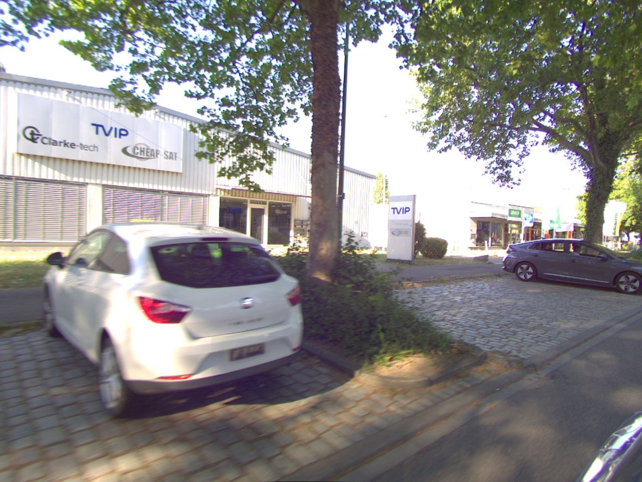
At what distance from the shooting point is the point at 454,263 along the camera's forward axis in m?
16.7

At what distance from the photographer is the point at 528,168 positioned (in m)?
20.3

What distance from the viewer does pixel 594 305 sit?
29.3 ft

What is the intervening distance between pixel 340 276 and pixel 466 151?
15003 millimetres

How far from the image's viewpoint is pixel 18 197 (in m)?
13.9

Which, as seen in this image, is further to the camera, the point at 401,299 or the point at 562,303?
the point at 562,303

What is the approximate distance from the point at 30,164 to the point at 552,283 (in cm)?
1817

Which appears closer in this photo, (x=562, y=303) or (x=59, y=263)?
(x=59, y=263)

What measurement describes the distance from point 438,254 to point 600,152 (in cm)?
755

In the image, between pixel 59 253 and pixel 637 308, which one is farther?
pixel 637 308

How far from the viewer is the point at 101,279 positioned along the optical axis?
3291mm

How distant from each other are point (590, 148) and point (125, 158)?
60.5 feet

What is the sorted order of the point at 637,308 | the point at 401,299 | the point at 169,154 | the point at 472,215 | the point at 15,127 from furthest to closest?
the point at 472,215 > the point at 169,154 > the point at 15,127 > the point at 637,308 > the point at 401,299

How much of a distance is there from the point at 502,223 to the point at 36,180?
3990 cm

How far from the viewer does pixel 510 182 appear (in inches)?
790

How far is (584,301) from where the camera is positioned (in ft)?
30.6

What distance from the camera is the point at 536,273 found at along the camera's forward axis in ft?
43.5

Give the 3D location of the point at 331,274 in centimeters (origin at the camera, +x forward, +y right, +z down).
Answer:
(578, 14, 46)

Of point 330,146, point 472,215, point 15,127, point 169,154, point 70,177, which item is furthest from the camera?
point 472,215

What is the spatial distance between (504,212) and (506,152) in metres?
19.1

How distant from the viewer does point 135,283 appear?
288cm

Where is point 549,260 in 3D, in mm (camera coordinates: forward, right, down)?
(13012, 7271, 581)

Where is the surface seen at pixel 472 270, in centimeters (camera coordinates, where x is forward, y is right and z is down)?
(1419, 531, 100)
